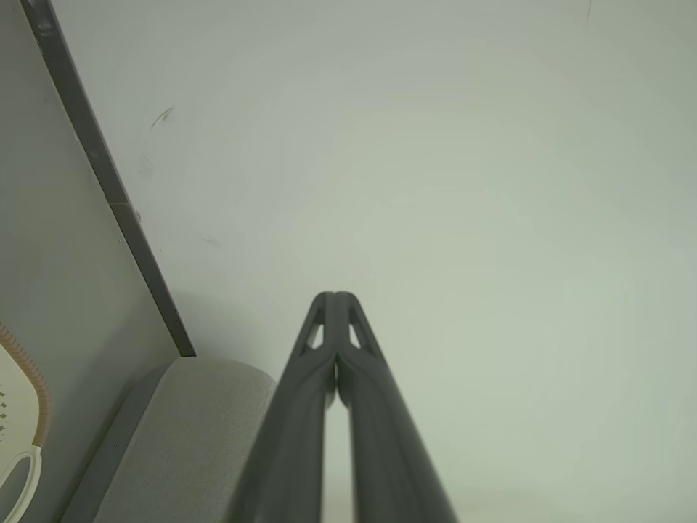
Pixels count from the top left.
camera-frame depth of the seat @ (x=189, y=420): 673 mm.
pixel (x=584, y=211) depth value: 687 mm.
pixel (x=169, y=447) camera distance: 634 mm.
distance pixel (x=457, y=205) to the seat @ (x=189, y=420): 695 mm.
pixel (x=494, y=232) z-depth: 758 mm.
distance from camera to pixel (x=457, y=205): 736 mm.
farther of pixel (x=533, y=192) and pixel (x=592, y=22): Pixel (x=533, y=192).
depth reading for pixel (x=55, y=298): 629 mm.
